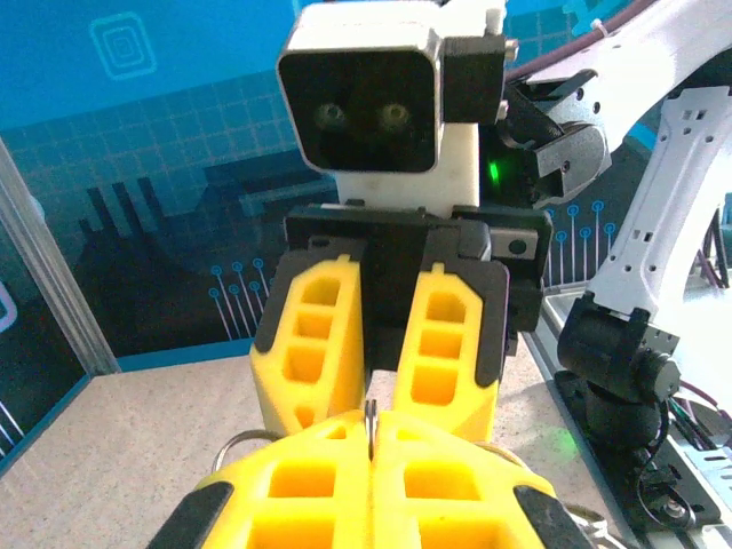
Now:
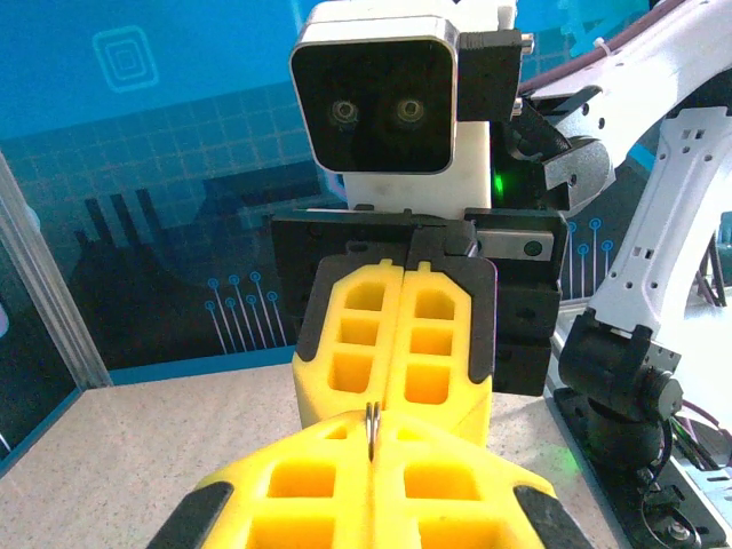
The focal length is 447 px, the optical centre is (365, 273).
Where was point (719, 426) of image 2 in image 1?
[718, 406]
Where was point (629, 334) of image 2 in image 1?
[627, 317]
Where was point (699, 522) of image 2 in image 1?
[694, 500]
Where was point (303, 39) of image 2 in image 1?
moved
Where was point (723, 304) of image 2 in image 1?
[726, 286]
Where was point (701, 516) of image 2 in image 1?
[697, 494]
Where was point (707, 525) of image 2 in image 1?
[702, 503]
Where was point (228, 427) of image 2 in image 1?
[233, 411]
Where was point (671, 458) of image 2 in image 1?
[669, 438]
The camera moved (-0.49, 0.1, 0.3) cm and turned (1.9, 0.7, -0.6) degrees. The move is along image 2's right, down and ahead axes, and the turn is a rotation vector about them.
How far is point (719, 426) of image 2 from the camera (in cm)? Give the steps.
Same point in image 1: (718, 406)
Lens distortion: small
Corrected for the turn = (718, 406) rotated by (-1.9, -0.7, 0.6) degrees = (711, 425)
Parallax in x = 711 - 719 = -8 px, too small to triangulate
Depth ≈ 43.4 cm
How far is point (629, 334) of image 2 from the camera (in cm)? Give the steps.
Same point in image 1: (627, 317)
Lens distortion: small
Corrected for the turn = (627, 317) rotated by (-1.9, -0.7, 0.6) degrees = (620, 334)
Parallax in x = 620 - 629 = -9 px, too small to triangulate
Depth ≈ 36.6 cm
